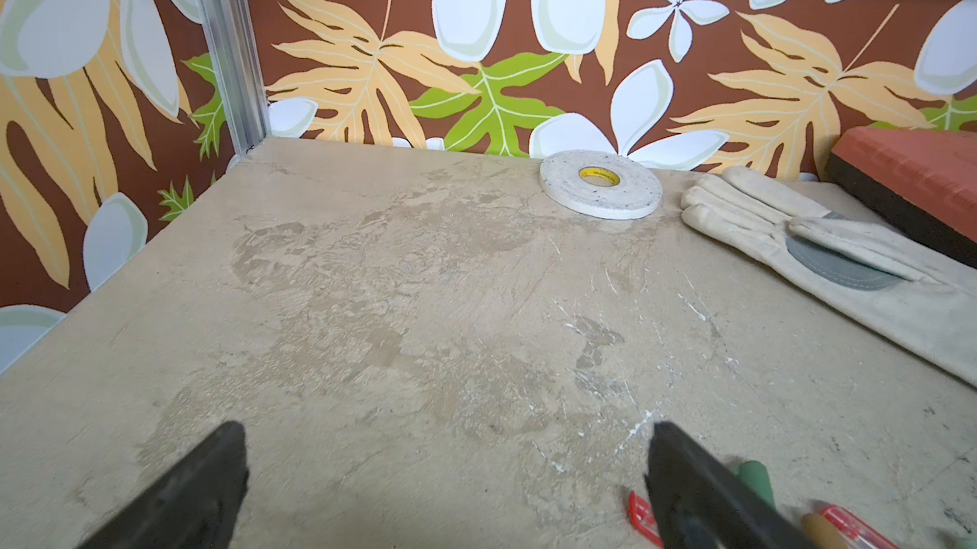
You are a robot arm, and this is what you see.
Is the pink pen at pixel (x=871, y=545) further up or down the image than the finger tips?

down

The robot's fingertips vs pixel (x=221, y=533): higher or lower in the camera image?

higher

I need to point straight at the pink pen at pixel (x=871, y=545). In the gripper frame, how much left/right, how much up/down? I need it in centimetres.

18.8 cm to the right and 11.5 cm down

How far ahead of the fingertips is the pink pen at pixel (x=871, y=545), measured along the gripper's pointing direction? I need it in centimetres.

3.7 cm

